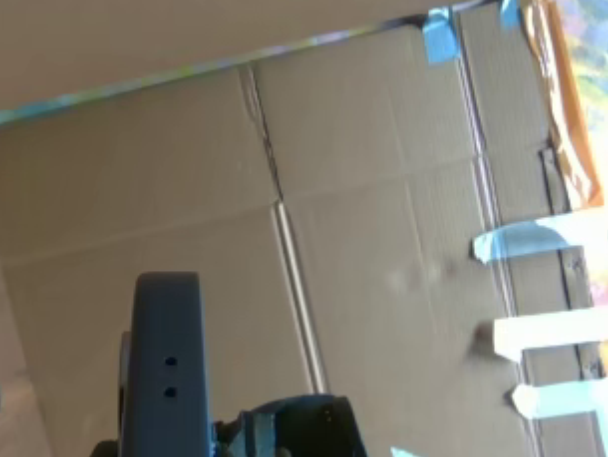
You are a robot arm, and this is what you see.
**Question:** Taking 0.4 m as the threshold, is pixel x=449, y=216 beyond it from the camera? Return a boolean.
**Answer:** true

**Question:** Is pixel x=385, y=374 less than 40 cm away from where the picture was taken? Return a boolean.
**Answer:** false

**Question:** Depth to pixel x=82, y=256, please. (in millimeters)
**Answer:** 953

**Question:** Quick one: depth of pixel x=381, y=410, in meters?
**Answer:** 1.041

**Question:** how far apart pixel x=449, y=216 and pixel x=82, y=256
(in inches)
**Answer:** 21.9

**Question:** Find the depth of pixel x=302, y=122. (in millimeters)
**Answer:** 983

